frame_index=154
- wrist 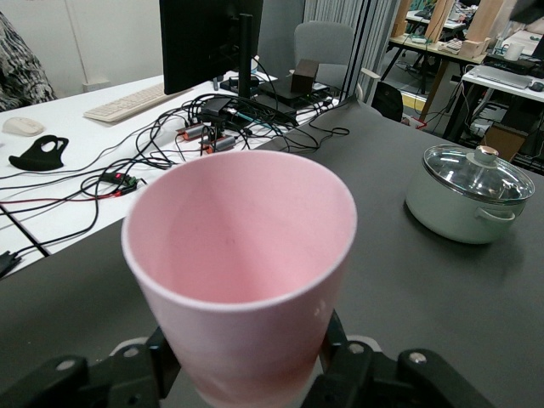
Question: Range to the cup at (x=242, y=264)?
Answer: 156 mm

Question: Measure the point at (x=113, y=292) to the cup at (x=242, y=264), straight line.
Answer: 508 mm

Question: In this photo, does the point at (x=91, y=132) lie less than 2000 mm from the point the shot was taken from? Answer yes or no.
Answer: yes

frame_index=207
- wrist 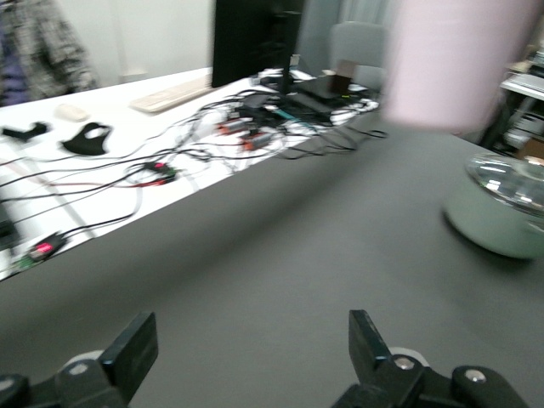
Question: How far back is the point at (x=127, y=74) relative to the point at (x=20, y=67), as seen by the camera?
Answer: 909 mm

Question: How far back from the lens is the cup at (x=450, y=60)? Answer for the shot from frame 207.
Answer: 177 mm

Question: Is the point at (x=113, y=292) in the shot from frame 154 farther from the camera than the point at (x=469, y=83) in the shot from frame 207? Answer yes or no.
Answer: yes

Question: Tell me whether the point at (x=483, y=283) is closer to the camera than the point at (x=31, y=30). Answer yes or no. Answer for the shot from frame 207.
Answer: yes

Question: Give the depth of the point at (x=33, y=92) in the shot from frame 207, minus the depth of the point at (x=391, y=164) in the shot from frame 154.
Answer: 331 mm

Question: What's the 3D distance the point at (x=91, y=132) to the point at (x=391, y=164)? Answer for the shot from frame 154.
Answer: 915 mm

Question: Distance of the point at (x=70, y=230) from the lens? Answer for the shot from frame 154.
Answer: 681 mm

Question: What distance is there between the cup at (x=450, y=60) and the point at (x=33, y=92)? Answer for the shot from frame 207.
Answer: 1628 mm

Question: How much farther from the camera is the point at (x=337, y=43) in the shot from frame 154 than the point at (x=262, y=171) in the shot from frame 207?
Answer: 1245 mm

